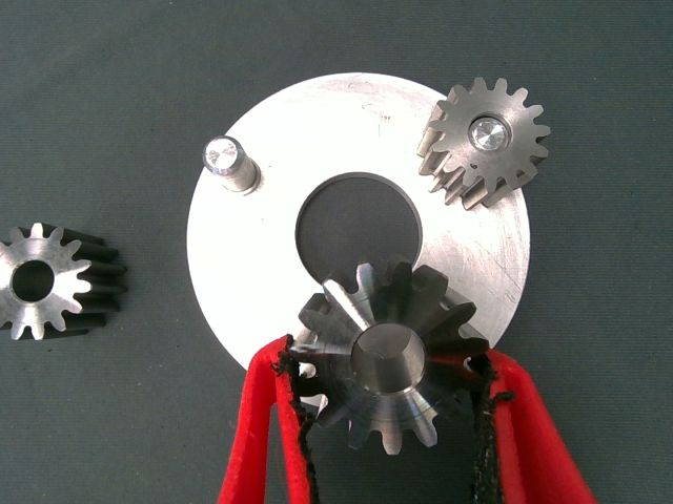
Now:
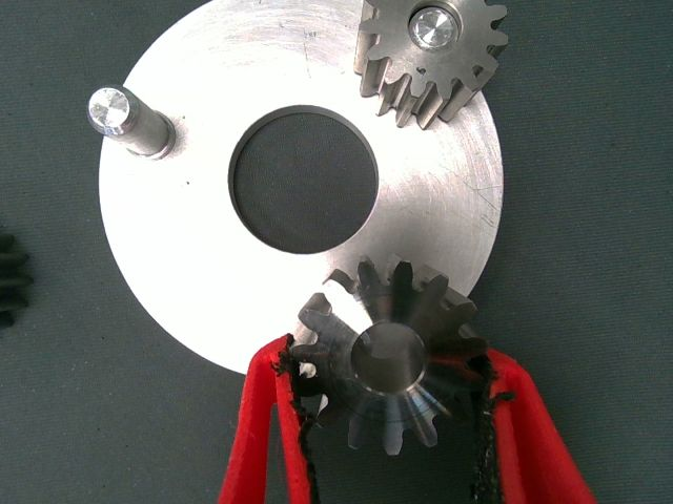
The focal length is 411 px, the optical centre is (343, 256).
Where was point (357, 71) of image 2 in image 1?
[418, 154]
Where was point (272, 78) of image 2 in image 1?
[349, 149]
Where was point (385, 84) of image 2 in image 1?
[442, 171]
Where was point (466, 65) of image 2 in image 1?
[511, 168]
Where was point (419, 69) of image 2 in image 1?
[472, 165]
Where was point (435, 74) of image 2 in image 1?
[485, 170]
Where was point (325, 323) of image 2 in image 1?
on the gripper
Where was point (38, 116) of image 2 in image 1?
[152, 155]
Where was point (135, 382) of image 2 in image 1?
[198, 387]
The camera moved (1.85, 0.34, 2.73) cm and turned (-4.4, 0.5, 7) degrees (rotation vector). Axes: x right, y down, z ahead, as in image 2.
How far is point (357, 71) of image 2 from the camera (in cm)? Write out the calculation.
Same point in image 1: (418, 154)
Lens distortion: small
With the camera's turn undone = (418, 154) rotated by (4.4, -0.5, -7) degrees = (401, 112)
Shift in x = 401 - 357 = 44 px
Pixels from centre = 401 - 343 = 58 px
Depth = (focal length * move right - pixels from centre * move ahead) / shift = (411 * 1.85 - 58 * 2.73) / 44 = (760.35 - 158.34) / 44 = 602.01 / 44 = 13.7 cm
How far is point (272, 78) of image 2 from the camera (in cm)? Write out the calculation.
Same point in image 1: (349, 149)
Lens distortion: small
With the camera's turn undone = (349, 149) rotated by (4.4, -0.5, -7) degrees = (330, 115)
Shift in x = 330 - 272 = 58 px
Pixels from centre = 330 - 343 = -13 px
Depth = (focal length * move right - pixels from centre * move ahead) / shift = (411 * 1.85 - (-13) * 2.73) / 58 = (760.35 - (-35.49)) / 58 = 795.84 / 58 = 13.7 cm
